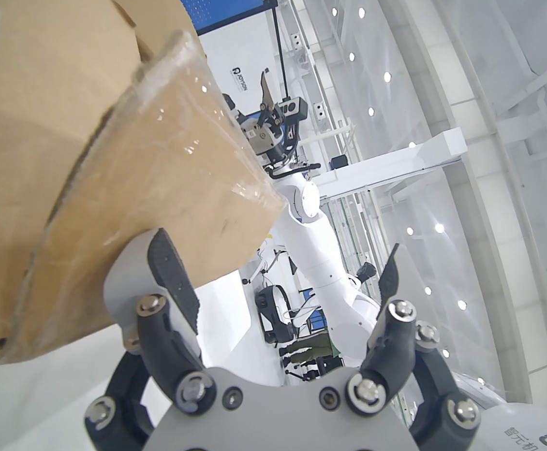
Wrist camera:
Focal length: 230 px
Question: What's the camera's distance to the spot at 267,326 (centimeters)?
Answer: 291 centimetres

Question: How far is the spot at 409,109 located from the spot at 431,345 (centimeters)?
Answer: 614 centimetres

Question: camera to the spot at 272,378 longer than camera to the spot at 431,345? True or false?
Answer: true

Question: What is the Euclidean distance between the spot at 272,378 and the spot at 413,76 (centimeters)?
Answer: 622 centimetres

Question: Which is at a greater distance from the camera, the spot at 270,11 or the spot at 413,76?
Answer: the spot at 413,76

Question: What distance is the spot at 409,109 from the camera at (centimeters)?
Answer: 486 centimetres

